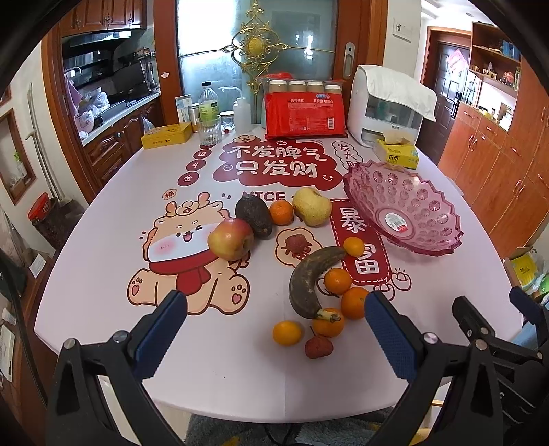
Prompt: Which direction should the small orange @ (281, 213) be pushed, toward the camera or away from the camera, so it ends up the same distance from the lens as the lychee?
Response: toward the camera

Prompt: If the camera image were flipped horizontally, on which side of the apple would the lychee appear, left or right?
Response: left

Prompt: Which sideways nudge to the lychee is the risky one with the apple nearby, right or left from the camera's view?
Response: left

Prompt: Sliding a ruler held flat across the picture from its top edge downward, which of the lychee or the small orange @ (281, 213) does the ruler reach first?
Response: the small orange

